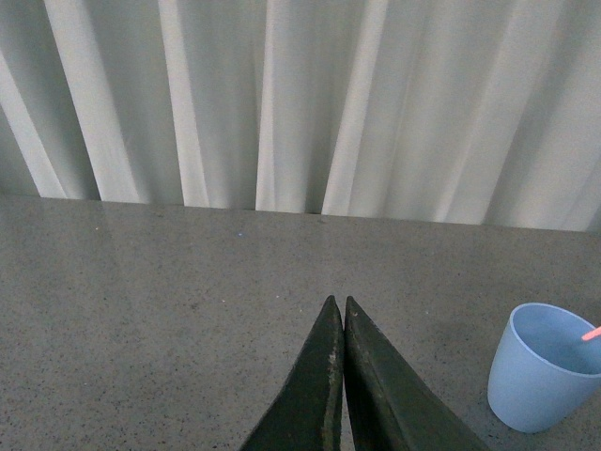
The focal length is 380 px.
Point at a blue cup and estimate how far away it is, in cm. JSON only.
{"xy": [540, 377], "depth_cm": 29.2}
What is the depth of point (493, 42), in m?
0.500
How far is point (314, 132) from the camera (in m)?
0.600
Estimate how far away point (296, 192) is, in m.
0.648
